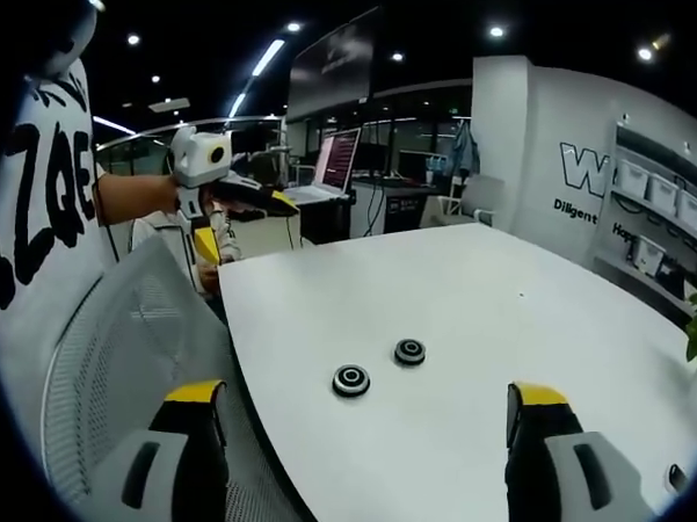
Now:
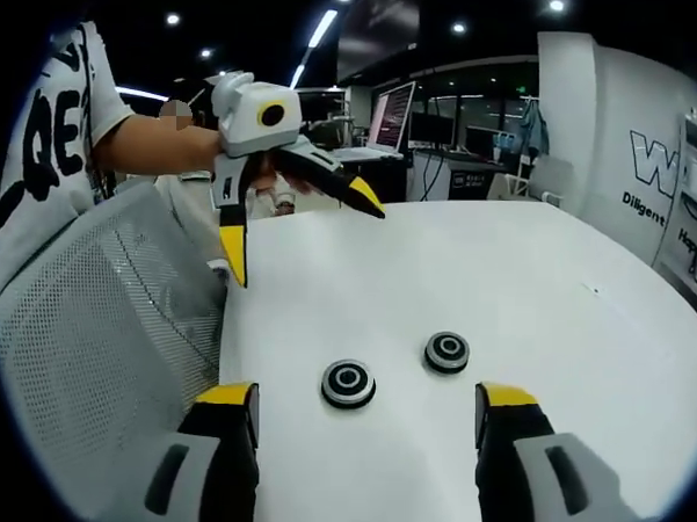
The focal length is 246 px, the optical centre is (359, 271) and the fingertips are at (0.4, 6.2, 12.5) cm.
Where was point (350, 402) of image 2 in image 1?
[354, 391]
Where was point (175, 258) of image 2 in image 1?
[186, 302]
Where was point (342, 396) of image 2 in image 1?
[349, 387]
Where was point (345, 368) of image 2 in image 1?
[348, 369]
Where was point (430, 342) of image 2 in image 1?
[398, 346]
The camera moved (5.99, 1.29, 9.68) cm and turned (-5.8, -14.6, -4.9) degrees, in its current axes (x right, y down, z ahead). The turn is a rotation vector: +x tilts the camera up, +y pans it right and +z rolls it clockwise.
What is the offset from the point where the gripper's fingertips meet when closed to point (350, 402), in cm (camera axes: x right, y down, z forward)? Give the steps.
In image 1: (354, 391)
Lens distortion: noticeable, but triangulation still works here
Corrected for the turn = (354, 391) rotated by (5.8, 14.6, 4.9) degrees = (407, 366)
Disparity in x = 407 − 350 = 57 px
Pixels from centre = 407 − 359 = 48 px
Depth = (focal length × move right − pixels from centre × move ahead) ÷ disparity = (246 × 5.99 − 48 × 9.68) ÷ 57 = (1473.54 − 464.64) ÷ 57 = 1008.9 ÷ 57 = 17.7 cm
Right of the camera ≈ -0.7 cm
Down from the camera ≈ 10.5 cm
Offset = (right, down, depth) − fingertips = (-0.7, 10.5, 17.7) − (0.4, 6.2, 12.5) = (-1.1, 4.3, 5.2) cm
Between the fingers? no
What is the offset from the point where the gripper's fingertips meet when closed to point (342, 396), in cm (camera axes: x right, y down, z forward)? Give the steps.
In image 1: (349, 387)
Lens distortion: small
Corrected for the turn = (349, 387) rotated by (5.8, 14.6, 4.9) degrees = (403, 361)
Disparity in x = 403 − 342 = 61 px
Pixels from centre = 403 − 359 = 44 px
Depth = (focal length × move right − pixels from centre × move ahead) ÷ disparity = (246 × 5.99 − 44 × 9.68) ÷ 61 = (1473.54 − 425.92) ÷ 61 = 1047.62 ÷ 61 = 17.2 cm
Right of the camera ≈ -1.3 cm
Down from the camera ≈ 9.6 cm
Offset = (right, down, depth) − fingertips = (-1.3, 9.6, 17.2) − (0.4, 6.2, 12.5) = (-1.7, 3.4, 4.7) cm
Between the fingers? no
